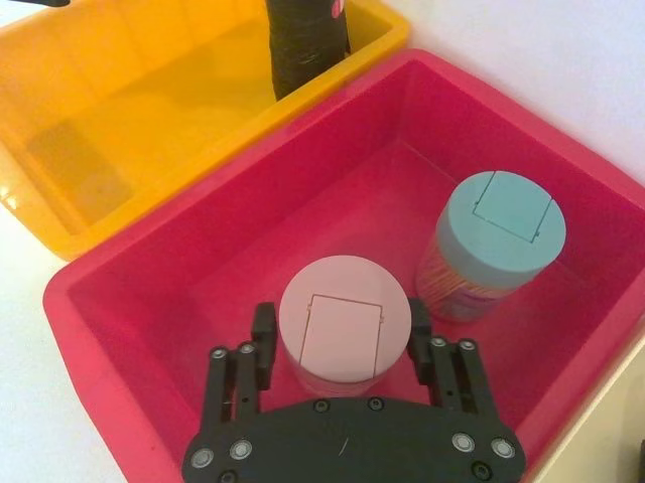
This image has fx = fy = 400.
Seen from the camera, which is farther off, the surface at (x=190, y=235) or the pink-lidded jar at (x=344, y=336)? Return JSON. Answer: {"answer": "surface at (x=190, y=235)"}
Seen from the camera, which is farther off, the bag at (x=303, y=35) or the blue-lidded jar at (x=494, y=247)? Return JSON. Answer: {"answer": "bag"}
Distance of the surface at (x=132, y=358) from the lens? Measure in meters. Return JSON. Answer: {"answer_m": 0.185}
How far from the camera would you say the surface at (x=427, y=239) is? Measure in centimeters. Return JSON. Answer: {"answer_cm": 25.3}
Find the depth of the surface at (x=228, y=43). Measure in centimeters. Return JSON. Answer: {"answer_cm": 34.1}
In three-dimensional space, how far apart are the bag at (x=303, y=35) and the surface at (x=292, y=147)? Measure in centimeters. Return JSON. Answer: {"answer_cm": 6.7}
